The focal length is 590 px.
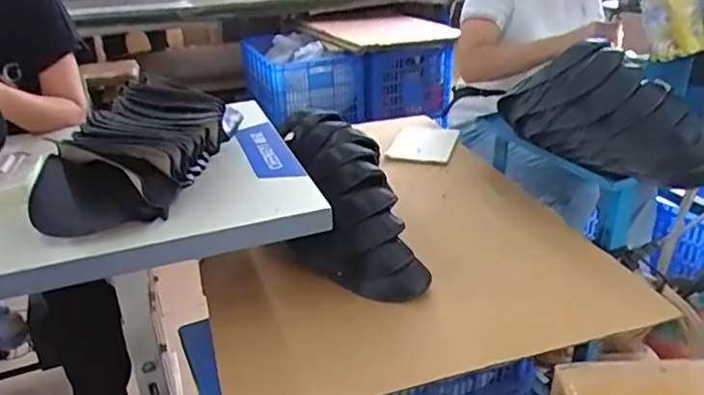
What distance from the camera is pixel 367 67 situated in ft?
7.503

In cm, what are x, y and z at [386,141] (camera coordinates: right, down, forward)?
(8.7, -14.3, 150.0)

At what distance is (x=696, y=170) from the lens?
1027 millimetres

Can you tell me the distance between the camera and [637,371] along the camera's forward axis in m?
0.713

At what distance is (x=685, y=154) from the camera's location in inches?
39.73

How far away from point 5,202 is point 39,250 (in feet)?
0.533

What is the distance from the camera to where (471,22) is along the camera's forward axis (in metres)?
1.399

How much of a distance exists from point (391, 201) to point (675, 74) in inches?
22.62

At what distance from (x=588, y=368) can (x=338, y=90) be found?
68.20 inches

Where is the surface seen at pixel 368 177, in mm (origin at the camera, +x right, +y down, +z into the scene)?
(26, -31, 929)

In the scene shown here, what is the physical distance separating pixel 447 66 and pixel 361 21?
2.036 ft

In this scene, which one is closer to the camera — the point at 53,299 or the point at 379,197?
the point at 379,197

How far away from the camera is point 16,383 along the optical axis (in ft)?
4.816

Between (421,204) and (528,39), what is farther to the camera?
(528,39)

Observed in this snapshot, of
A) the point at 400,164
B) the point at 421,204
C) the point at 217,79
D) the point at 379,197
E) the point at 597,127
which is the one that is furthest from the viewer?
the point at 217,79

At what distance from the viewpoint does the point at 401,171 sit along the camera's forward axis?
4.449 ft

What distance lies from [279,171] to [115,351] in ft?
2.363

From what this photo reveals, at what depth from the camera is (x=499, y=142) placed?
52.12 inches

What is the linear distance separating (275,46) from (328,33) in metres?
0.251

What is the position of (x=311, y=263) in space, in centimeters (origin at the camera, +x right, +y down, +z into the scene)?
(-6.5, 10.7, 95.5)

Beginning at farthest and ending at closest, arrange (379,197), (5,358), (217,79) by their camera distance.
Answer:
(217,79)
(5,358)
(379,197)

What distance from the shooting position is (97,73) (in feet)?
7.412
